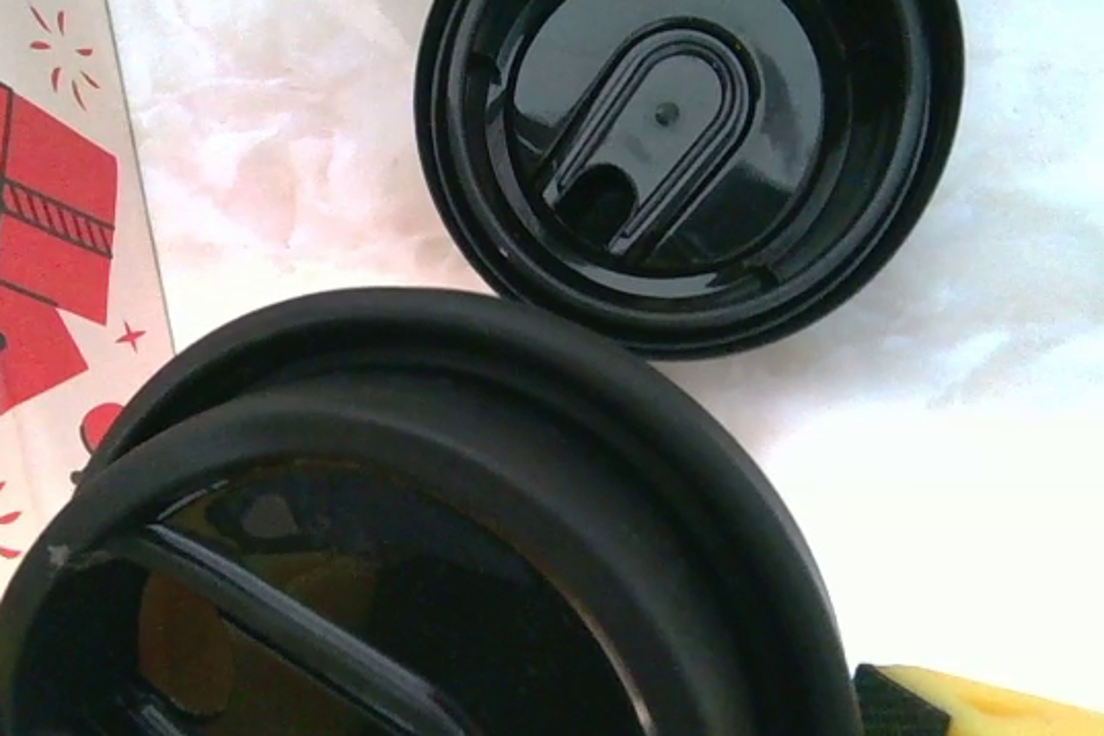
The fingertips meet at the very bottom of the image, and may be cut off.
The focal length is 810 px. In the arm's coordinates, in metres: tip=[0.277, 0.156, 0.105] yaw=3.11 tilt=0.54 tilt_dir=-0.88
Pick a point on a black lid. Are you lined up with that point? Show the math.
Black lid: at (689, 103)
Spot straight below the gripper: (456, 706)
Offset right in the picture ≈ 0.018 m
Offset up in the picture ≈ 0.089 m
Picture right, in the arm's axes = (cos(yaw), sin(yaw)) = (cos(3.11), sin(3.11)) = (-1.000, 0.032)
Picture up, in the arm's axes = (-sin(yaw), cos(yaw)) = (-0.032, -1.000)
Move = offset right × picture right + offset up × picture up = 0.018 × (-1.000, 0.032) + 0.089 × (-0.032, -1.000) = (-0.021, -0.088) m
Goal = tip + move = (0.277, 0.156) + (-0.021, -0.088) = (0.256, 0.068) m
Length of the move = √((-0.021)² + (-0.088)²) = 0.090 m
Lined up (within 0.02 m)? 0.090 ≥ 0.02, so no
